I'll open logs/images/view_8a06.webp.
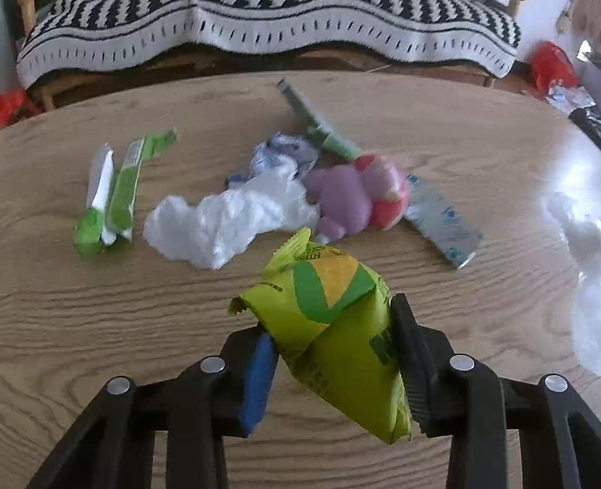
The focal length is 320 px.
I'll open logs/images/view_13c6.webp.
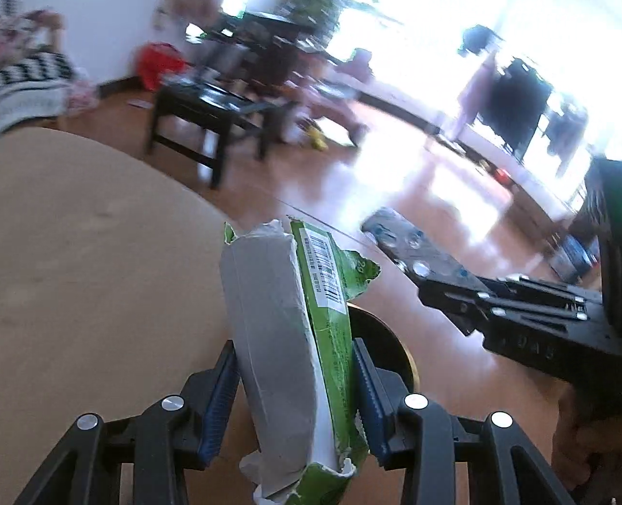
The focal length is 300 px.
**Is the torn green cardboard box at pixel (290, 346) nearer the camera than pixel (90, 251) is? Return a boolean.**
true

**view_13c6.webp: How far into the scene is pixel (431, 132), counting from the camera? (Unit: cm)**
approximately 260.6 cm

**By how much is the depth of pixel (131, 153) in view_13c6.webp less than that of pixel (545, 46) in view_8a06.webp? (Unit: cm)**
35.0 cm

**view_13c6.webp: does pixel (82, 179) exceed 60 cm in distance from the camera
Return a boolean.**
false

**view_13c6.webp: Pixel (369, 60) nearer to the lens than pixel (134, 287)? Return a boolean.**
false

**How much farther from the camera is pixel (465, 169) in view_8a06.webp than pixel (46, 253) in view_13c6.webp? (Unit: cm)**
13.4 cm

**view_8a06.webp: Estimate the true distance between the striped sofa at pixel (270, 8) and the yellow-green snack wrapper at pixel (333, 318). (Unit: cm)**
approximately 83.5 cm

